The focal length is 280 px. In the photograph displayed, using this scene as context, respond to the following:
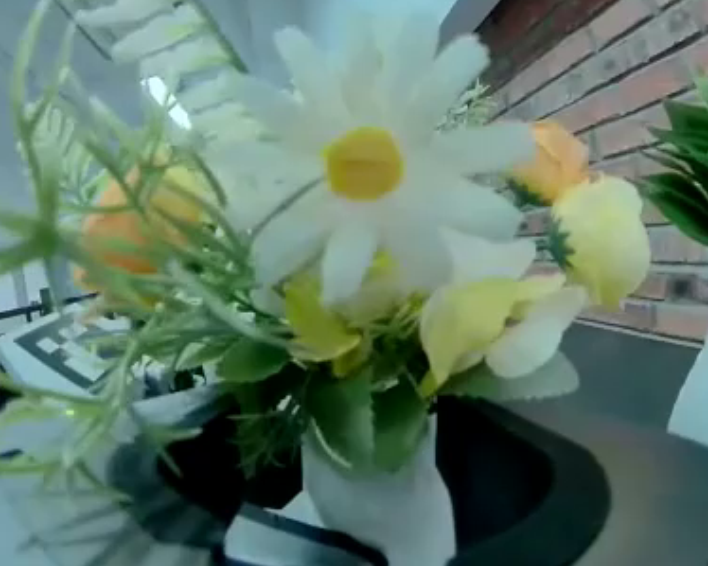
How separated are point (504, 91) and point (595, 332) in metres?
0.542

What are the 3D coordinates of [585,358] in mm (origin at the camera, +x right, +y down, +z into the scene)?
(370, 131, 388)

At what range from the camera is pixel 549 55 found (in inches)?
14.70

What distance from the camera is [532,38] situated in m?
0.386

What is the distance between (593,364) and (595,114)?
16.08 inches

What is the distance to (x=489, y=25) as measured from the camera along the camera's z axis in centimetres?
46.3

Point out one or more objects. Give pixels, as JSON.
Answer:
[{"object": "daisy", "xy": [366, 167]}, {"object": "vase", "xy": [385, 525]}]

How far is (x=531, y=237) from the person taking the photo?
0.588 metres

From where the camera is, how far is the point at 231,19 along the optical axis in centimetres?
177.4

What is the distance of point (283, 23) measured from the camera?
191.9cm

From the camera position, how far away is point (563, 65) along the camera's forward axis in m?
0.359

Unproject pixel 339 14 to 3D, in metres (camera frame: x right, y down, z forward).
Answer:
(-0.061, -1.232, 0.979)

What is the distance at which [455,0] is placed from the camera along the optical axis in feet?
1.244
